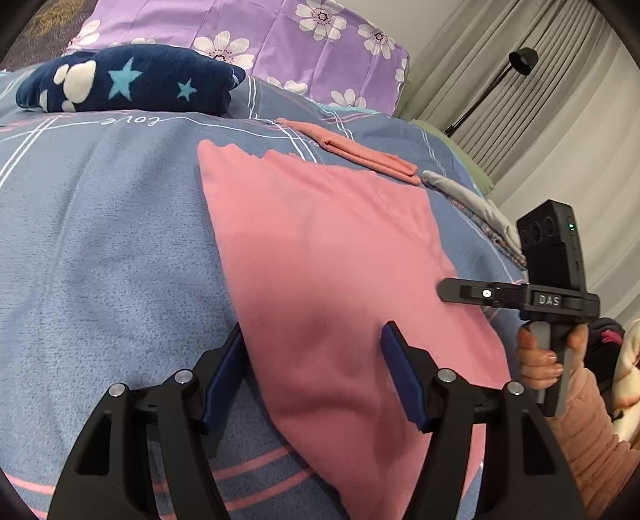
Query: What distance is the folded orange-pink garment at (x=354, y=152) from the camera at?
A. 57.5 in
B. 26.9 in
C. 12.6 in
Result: C
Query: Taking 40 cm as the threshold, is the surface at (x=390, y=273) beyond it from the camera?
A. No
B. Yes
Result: A
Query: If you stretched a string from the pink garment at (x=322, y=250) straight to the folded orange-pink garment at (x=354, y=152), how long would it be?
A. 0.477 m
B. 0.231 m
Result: B
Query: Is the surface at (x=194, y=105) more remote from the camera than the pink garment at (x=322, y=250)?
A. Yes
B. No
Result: A
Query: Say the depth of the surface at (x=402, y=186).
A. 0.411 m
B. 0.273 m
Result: B
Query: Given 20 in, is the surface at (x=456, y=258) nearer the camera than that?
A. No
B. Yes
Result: B
